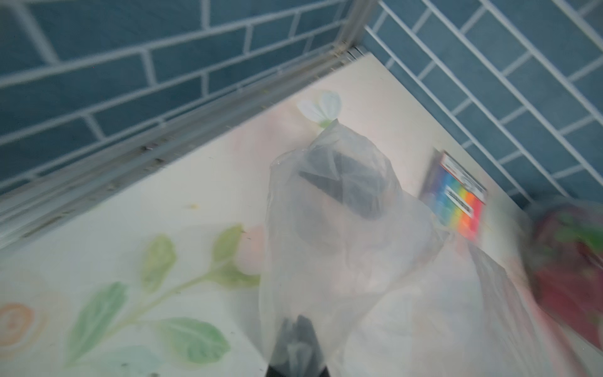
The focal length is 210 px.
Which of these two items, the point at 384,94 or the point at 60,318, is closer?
the point at 60,318

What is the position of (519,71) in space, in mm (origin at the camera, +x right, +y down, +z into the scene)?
(342, -186, 321)

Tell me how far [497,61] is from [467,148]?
138 mm

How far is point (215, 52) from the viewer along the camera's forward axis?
9.81 inches

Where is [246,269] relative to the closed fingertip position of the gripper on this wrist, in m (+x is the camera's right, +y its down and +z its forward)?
(-0.043, 0.005, 0.090)

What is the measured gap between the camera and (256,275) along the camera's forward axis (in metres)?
0.19

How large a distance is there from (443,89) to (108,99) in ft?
1.63

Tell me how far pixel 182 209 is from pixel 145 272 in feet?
0.17

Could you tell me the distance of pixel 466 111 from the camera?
381 mm

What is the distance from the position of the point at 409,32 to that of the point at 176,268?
1.635 ft

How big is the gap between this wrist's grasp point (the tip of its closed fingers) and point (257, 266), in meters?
0.10

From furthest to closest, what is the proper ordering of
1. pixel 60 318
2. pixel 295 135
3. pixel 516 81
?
pixel 516 81 > pixel 295 135 > pixel 60 318

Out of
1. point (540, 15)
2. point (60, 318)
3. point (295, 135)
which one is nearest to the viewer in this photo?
point (60, 318)

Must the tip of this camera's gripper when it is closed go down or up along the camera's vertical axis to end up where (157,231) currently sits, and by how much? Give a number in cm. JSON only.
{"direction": "up", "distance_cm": 2.8}

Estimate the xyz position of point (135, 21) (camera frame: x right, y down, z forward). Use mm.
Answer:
(-132, -141, 176)

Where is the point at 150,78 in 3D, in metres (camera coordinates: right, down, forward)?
(-0.148, -0.119, 0.215)

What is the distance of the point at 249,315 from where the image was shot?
0.17 metres

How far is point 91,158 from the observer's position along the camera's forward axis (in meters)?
0.20

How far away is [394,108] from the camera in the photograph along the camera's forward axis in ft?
1.24

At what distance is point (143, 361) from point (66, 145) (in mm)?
195

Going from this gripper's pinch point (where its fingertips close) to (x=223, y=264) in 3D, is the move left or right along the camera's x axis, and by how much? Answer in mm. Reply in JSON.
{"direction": "left", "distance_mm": 61}

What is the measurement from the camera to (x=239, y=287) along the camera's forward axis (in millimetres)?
179

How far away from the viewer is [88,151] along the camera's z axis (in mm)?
214

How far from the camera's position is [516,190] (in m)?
0.41

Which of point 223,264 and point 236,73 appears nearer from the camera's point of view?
point 223,264

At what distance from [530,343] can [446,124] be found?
0.34m

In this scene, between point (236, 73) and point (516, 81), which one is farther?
point (516, 81)
